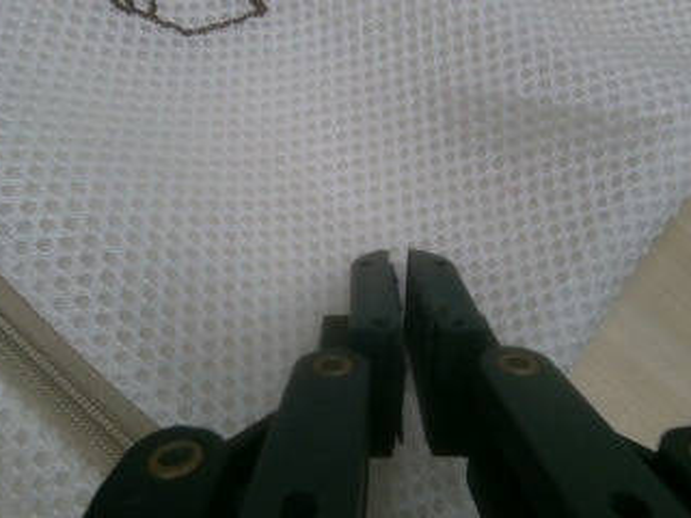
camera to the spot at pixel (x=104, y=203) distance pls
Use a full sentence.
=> In camera coordinates, the spot at pixel (x=104, y=203) has a depth of 4.0 inches.
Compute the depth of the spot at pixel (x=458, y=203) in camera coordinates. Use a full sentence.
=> From where the picture was taken, the spot at pixel (x=458, y=203) is about 4.1 inches away.
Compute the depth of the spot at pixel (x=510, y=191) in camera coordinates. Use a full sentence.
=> From the lens, the spot at pixel (x=510, y=191) is about 4.0 inches away.
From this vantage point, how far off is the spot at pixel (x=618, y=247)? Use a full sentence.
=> The estimated depth of the spot at pixel (x=618, y=247) from the camera is 3.8 inches.
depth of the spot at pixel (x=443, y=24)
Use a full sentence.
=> The spot at pixel (x=443, y=24) is at a depth of 4.5 inches.
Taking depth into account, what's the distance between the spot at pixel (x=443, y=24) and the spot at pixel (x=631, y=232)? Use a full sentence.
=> Measured point to point, the spot at pixel (x=443, y=24) and the spot at pixel (x=631, y=232) are 2.6 inches apart.
